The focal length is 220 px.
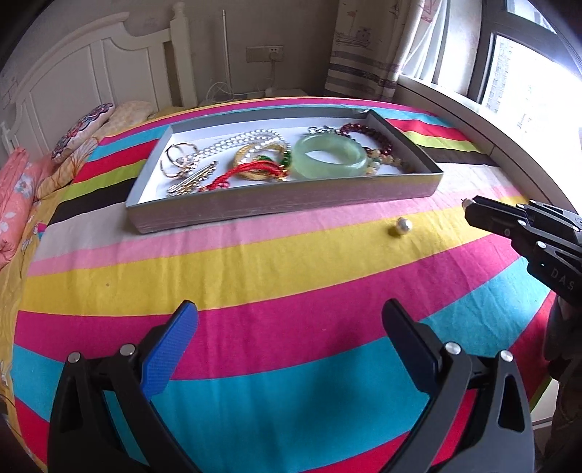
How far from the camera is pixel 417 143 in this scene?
28.3 cm

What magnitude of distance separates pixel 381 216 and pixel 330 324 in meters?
0.105

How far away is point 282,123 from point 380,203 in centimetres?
17.7

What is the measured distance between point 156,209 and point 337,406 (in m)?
0.177

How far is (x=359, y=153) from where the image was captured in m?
0.207

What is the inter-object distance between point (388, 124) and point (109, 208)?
1.177 ft

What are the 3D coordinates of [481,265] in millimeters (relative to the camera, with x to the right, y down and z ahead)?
(176, 24, 149)

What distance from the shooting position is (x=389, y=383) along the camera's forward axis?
10.1 cm

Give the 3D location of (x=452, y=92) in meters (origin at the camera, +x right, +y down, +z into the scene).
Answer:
(0.578, -0.524, 0.507)

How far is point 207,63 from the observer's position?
0.759m

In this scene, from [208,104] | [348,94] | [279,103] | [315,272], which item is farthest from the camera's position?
[208,104]

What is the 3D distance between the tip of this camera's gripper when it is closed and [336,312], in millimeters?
30

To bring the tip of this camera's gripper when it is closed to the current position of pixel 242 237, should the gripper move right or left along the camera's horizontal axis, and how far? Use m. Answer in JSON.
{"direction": "left", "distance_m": 0.035}

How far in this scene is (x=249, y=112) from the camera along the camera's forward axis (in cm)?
26.0

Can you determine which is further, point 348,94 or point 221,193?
point 348,94

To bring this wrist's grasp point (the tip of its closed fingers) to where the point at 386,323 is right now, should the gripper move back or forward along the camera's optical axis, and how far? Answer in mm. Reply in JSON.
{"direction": "back", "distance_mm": 27}

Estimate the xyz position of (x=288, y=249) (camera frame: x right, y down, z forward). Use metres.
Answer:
(-0.001, 0.007, 0.158)

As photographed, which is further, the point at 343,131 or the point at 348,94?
the point at 348,94

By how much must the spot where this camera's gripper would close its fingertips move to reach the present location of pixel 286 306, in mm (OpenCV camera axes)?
(-2, 6, 2)

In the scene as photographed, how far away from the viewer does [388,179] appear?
0.170 metres

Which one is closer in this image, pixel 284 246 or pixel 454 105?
pixel 284 246

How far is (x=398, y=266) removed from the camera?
5.92 inches

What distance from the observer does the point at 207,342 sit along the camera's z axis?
0.116m

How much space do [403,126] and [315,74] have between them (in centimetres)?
87.0

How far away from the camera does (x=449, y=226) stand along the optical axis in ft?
0.583

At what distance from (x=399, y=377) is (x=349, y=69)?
925mm

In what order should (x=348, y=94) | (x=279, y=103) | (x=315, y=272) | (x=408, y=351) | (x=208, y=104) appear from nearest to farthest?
1. (x=408, y=351)
2. (x=315, y=272)
3. (x=279, y=103)
4. (x=348, y=94)
5. (x=208, y=104)
